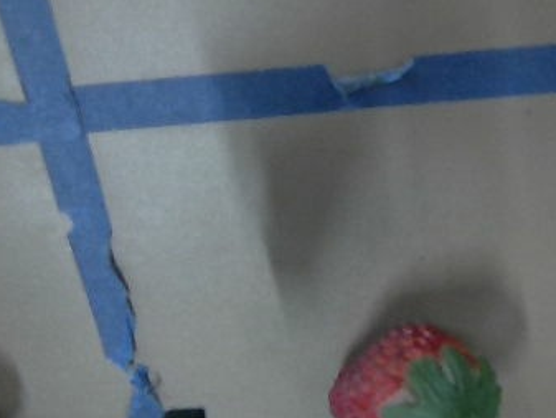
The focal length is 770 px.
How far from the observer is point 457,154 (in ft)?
0.484

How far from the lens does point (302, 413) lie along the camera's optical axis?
0.187m

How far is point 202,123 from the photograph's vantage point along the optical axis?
15.1 centimetres

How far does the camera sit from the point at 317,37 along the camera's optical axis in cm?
13.9

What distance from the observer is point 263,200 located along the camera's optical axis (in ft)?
0.520

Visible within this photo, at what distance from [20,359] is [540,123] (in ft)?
0.418

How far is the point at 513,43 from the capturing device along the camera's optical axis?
0.135 metres

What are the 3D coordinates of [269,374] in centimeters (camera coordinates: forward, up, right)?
(18.1, -3.8, -0.2)

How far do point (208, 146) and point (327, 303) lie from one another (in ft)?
0.145

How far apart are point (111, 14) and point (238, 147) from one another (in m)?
0.034

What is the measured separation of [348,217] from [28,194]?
65mm

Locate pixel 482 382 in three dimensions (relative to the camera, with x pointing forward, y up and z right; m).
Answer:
(0.153, -0.035, 0.041)

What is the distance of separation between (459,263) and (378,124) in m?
0.037

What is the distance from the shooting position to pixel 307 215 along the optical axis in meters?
0.159

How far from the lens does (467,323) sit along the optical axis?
6.62 inches

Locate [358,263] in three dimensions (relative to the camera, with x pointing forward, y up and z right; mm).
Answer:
(164, -12, 17)

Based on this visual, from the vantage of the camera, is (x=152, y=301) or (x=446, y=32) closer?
(x=446, y=32)

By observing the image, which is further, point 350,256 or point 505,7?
point 350,256

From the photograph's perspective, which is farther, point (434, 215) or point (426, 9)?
point (434, 215)

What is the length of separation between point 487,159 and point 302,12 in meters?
0.046

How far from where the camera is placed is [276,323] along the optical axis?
17.4 centimetres
